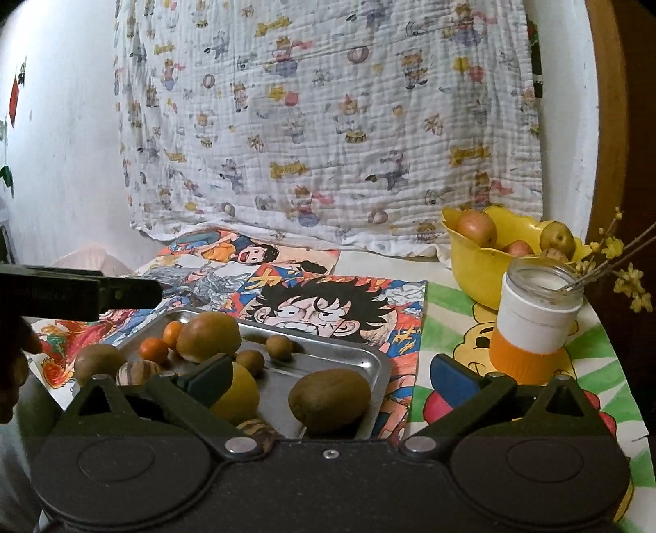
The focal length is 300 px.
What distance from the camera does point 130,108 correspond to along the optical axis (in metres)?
0.600

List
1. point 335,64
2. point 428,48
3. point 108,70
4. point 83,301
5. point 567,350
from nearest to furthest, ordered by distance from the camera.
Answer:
point 83,301 → point 567,350 → point 428,48 → point 335,64 → point 108,70

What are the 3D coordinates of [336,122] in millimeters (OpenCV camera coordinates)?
(9, -265, 462)

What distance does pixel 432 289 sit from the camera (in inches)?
16.40

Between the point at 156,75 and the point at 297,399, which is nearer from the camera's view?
the point at 297,399

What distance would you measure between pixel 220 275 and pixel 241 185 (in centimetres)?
19.2

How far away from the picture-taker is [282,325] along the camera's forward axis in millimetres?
369

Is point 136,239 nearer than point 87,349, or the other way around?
point 87,349

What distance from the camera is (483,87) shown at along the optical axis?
14.16 inches

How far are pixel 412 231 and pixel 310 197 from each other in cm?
19.0

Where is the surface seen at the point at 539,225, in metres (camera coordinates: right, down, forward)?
(0.333, -0.091, 0.404)

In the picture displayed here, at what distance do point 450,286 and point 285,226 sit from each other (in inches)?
12.55

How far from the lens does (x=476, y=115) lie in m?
0.385

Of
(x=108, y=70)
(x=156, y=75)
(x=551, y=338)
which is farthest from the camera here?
(x=108, y=70)

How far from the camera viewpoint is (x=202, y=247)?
58.9 cm

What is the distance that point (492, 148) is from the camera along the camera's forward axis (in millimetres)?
405

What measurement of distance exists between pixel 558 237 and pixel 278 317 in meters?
0.388

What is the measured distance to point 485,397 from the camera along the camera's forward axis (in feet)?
0.239

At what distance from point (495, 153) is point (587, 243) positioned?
206 mm

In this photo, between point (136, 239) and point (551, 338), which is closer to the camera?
point (551, 338)

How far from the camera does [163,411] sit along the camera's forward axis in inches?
2.72

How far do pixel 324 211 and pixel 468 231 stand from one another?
26.0 cm

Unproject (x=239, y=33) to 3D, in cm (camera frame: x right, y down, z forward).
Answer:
(-17.9, -48.4, 42.9)
